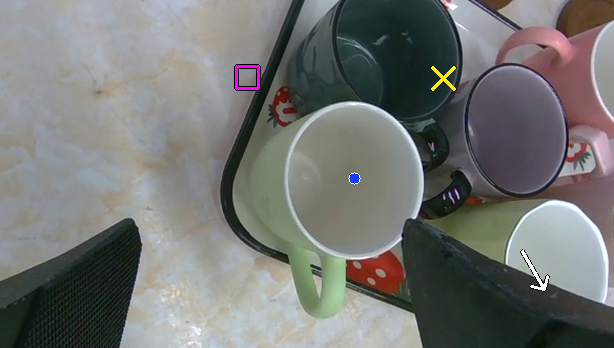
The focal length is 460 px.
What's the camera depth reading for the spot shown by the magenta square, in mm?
329 mm
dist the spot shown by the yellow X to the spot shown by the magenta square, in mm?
134 mm
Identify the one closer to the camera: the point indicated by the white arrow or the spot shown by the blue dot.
The point indicated by the white arrow
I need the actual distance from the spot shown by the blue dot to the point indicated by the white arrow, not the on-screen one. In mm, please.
200 mm
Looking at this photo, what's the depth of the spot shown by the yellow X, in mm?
299 mm
